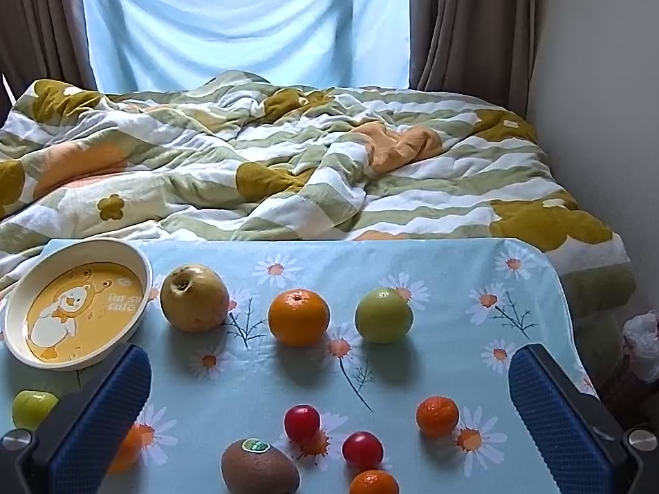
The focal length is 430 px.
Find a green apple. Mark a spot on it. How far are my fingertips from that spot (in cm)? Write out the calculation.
Where the fingertips would meet: pixel (330, 345), depth ≈ 12.9 cm
Green apple: pixel (382, 319), depth ≈ 38.5 cm
Forward = object depth − fingertip depth = 38.5 − 12.9 = 25.6 cm
Right of the fingertips ≈ 5.0 cm
Down from the fingertips ≈ 4.7 cm
Total distance = √(forward² + right² + down²) = √(25.6² + 5.0² + 4.7²) = 26.5 cm
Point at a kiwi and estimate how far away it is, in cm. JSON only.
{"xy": [258, 472], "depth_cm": 27.0}
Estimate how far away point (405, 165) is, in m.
1.025
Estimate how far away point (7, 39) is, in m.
1.232
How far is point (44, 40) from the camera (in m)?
1.253
